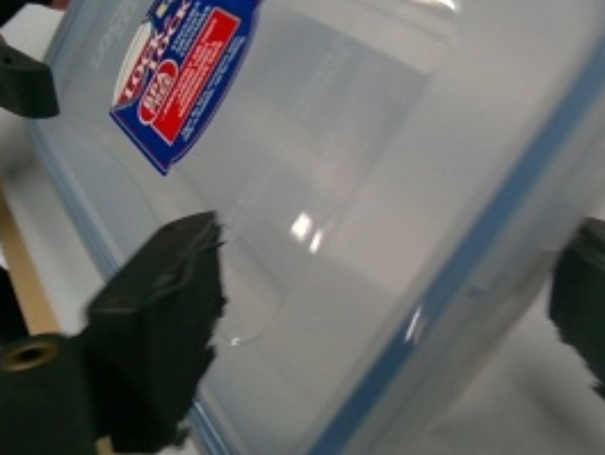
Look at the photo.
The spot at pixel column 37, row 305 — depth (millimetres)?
259 millimetres
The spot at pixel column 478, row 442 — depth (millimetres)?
137 millimetres
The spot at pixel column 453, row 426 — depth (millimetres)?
142 millimetres
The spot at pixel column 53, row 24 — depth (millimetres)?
373 millimetres
